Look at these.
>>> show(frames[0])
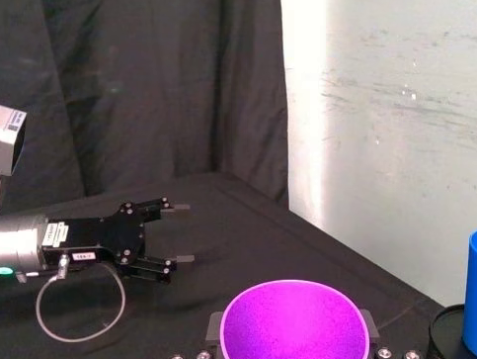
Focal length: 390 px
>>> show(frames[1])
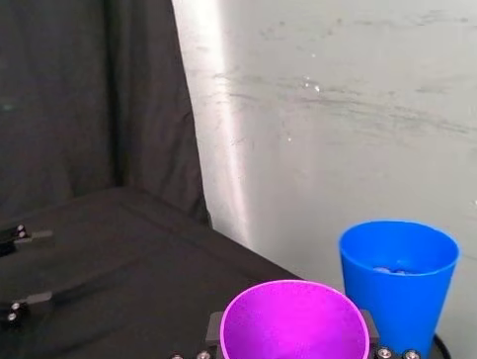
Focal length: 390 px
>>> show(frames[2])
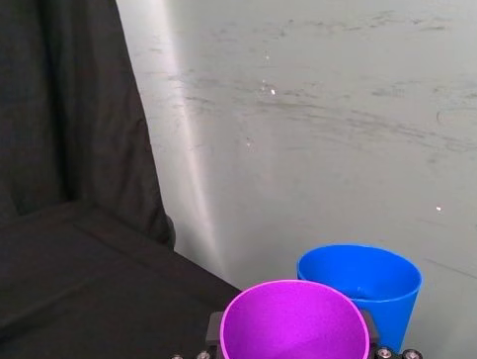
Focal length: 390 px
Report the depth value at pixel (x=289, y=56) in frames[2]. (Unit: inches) 26.1 inches
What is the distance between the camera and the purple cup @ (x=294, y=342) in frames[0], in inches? 6.4 inches
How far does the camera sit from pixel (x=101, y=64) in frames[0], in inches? 30.7 inches
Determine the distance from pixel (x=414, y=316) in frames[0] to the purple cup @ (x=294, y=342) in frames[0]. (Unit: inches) 13.5 inches
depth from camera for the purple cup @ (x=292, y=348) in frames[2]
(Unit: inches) 6.5 inches
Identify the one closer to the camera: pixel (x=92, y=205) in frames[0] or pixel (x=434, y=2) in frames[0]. Pixel (x=434, y=2) in frames[0]
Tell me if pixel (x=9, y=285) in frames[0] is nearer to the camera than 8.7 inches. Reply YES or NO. NO
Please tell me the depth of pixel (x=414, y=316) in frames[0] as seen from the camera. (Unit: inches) 17.2 inches
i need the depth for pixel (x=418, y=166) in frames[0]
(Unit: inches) 30.6 inches
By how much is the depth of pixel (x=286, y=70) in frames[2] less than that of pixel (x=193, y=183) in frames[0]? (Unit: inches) 7.6 inches
